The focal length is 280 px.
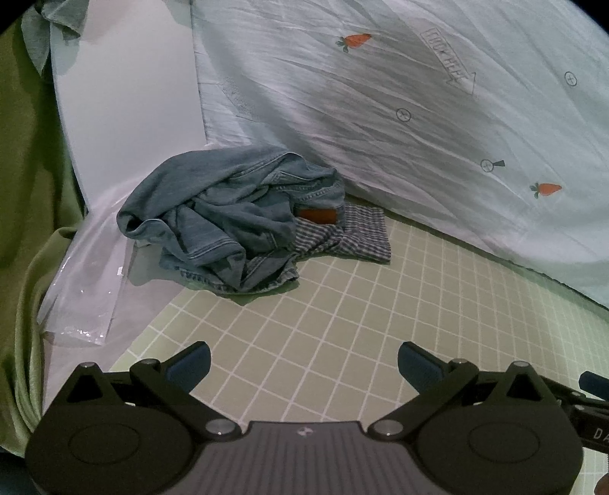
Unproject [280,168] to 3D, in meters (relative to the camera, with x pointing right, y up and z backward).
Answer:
(-0.043, 0.174, -0.459)

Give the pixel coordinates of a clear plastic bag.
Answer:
[88, 289]

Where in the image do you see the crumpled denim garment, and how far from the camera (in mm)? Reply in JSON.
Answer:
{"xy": [228, 216], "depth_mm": 401}

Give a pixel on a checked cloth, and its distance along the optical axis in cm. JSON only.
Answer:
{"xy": [350, 235], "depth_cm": 49.1}

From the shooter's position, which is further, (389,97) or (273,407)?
(389,97)

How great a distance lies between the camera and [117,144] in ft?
1.556

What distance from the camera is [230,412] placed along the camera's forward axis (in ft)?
0.908

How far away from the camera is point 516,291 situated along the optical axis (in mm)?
467

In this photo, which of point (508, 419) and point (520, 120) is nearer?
point (508, 419)

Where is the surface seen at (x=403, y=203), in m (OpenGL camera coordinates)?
(0.208, 0.143, -0.571)

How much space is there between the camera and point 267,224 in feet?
1.345

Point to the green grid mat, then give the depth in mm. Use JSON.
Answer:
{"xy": [343, 324], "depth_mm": 383}

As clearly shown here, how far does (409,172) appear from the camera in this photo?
0.531 m

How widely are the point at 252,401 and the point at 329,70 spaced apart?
592mm

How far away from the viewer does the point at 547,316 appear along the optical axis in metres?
0.422

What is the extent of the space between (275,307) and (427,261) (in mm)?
300

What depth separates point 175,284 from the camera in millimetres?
401

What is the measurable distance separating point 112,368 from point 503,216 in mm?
732

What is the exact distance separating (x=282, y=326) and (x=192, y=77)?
0.671 metres

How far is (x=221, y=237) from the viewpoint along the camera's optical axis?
39.5cm
